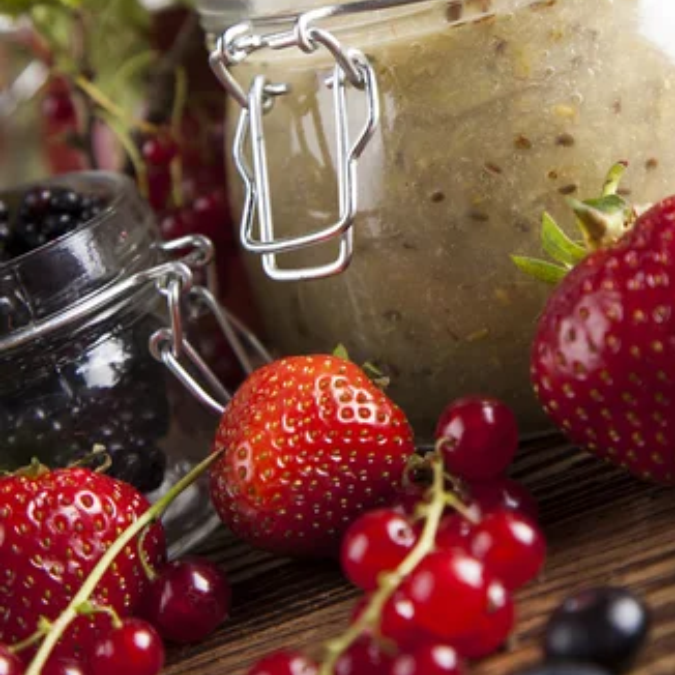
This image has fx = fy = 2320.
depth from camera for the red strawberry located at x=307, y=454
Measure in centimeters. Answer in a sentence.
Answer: From where the picture was taken, the red strawberry located at x=307, y=454 is about 33.8 cm away.
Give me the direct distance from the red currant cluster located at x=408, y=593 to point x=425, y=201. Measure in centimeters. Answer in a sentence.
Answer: Point x=425, y=201 lies at a distance from the red currant cluster located at x=408, y=593 of about 7.9 cm.
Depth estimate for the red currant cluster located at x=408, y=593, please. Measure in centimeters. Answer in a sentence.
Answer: The red currant cluster located at x=408, y=593 sits 29.8 cm from the camera.
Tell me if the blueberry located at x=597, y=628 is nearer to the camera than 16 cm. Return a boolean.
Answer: false
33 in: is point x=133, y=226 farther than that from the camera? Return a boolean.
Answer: false
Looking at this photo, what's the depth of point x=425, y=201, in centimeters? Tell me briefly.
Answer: Looking through the camera, point x=425, y=201 is about 36.0 cm away.
